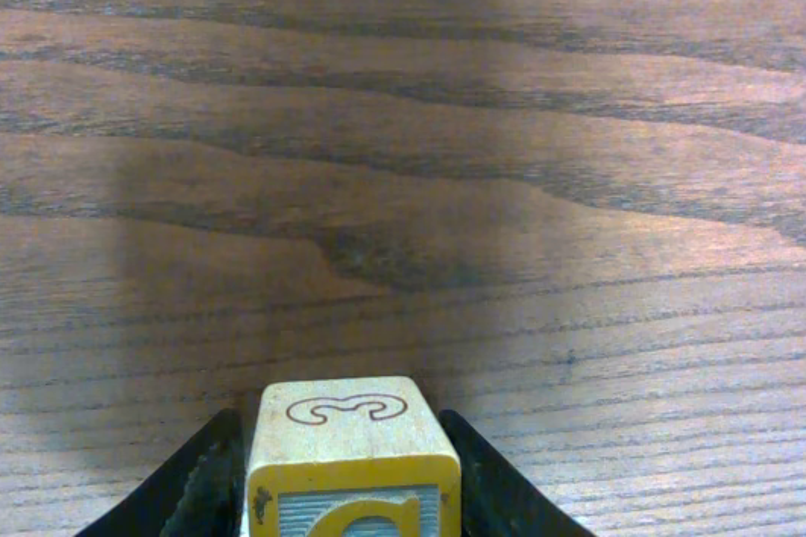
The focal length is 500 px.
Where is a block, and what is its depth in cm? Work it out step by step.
Pixel: (354, 466)
Endpoints: (251, 456), (456, 456)
Size in pixels = 456 - 251 = 205 px
Real size ~ 2.9 cm
Distance from the camera = focal length * real size / size in pixels = 500 * 2.9 / 205 = 7.1 cm
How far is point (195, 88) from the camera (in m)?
0.088
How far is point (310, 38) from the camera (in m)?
0.088
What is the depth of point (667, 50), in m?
0.093
